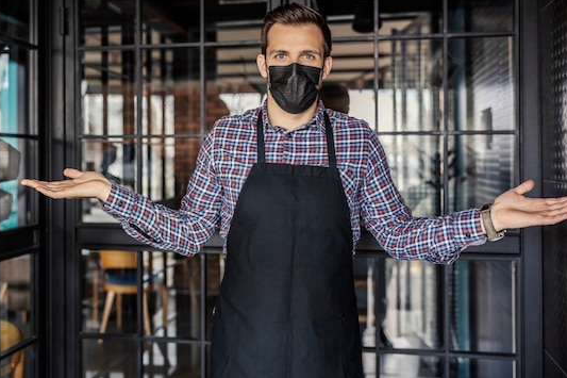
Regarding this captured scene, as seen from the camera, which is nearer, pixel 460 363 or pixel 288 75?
pixel 288 75

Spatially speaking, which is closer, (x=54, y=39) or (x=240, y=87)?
(x=54, y=39)

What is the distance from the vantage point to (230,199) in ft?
6.22

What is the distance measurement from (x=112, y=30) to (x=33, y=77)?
1580 millimetres

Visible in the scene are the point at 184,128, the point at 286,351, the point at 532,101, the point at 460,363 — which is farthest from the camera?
the point at 184,128

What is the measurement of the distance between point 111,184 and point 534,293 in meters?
1.66

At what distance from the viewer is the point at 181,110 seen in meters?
6.39

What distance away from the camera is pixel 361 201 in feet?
6.46

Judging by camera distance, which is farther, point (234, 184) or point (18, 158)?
point (18, 158)

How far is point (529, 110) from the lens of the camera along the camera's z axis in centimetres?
246

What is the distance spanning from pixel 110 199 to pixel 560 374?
1.66m

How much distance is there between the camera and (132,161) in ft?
12.7

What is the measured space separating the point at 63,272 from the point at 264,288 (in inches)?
50.9

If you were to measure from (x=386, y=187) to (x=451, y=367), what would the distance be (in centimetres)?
277

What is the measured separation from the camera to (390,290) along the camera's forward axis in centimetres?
531

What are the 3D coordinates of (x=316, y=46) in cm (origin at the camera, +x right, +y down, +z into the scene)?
(10, -42, 185)

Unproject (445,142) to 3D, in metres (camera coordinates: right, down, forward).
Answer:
(0.66, -0.19, 2.57)

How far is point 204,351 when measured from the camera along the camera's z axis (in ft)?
8.85

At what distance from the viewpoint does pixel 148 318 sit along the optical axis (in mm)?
5495

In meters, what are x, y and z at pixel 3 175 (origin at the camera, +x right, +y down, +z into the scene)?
(-1.14, -0.06, 2.54)

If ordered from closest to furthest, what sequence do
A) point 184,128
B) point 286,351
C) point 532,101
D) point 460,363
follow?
point 286,351
point 532,101
point 460,363
point 184,128

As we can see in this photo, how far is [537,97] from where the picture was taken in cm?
245

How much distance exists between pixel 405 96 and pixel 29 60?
2615mm
